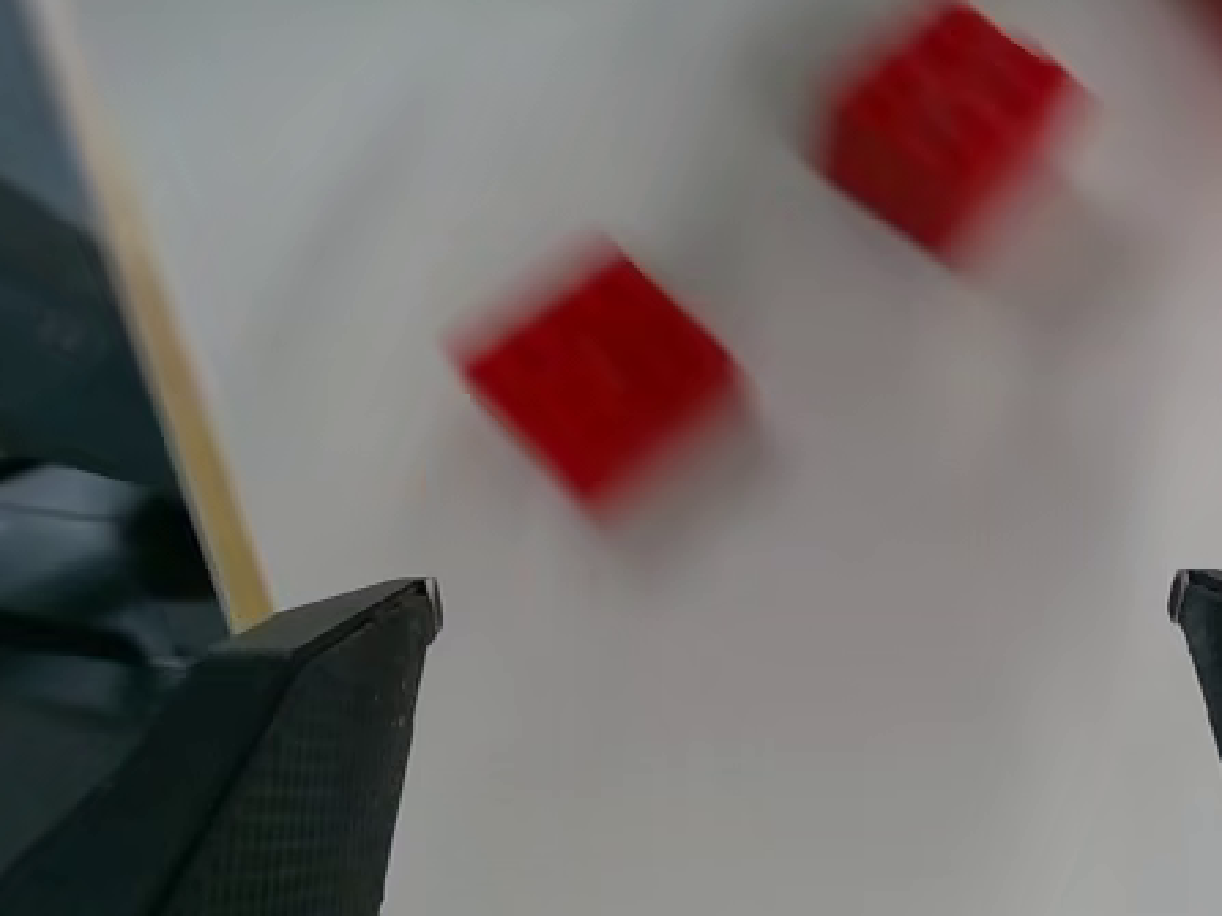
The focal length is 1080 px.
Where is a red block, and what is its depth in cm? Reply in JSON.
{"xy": [608, 373], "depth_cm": 15.9}
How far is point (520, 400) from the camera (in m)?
0.158
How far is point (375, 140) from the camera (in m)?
0.192
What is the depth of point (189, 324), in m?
0.178
